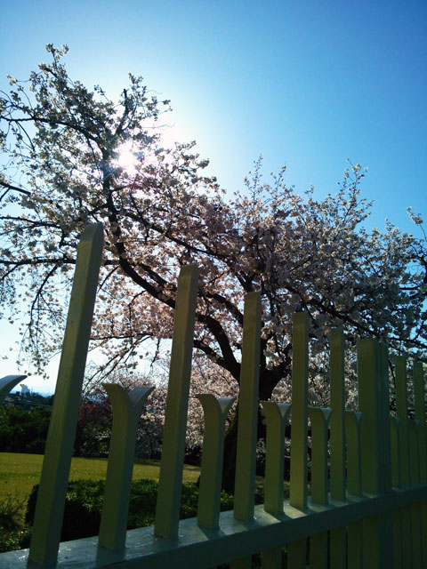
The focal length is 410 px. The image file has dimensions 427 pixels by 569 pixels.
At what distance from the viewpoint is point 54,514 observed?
70cm

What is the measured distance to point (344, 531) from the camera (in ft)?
4.75

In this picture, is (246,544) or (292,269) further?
(292,269)

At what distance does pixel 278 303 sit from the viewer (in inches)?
269

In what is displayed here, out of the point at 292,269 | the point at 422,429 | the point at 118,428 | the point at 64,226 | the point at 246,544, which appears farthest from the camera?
the point at 292,269

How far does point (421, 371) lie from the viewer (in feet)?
7.75

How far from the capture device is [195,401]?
50.0 feet

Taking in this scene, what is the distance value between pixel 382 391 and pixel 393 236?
9.15 m

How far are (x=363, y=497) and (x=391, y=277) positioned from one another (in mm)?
7417

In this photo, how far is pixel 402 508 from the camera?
192 centimetres

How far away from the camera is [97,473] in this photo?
10.1 m

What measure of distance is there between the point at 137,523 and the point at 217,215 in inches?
193

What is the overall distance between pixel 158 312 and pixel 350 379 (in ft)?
15.3

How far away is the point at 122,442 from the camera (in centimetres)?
84

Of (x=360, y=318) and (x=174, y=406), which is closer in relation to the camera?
(x=174, y=406)

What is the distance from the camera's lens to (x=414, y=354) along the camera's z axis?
28.5 feet

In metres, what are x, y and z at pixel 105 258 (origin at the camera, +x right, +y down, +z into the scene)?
(-1.92, -0.47, 7.24)

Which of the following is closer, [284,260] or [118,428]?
[118,428]

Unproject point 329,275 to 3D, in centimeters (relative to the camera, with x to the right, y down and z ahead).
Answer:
(218, -18, 765)

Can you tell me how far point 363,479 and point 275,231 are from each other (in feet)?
19.1

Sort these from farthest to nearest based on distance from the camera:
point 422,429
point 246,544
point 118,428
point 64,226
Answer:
point 64,226
point 422,429
point 246,544
point 118,428

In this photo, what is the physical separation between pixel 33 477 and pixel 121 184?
6377mm

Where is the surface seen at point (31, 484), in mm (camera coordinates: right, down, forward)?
(-3527, 3889, 7891)
